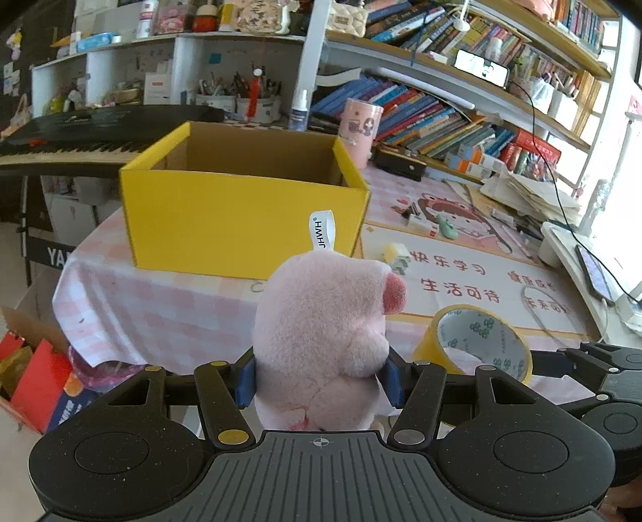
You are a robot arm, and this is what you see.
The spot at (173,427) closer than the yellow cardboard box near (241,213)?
yes

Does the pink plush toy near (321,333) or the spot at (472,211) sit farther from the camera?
the spot at (472,211)

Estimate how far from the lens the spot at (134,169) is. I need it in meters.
0.240m

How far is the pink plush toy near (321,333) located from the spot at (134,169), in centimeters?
25.7cm

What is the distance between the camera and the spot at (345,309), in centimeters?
11.9cm

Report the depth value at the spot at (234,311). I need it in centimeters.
30.4cm

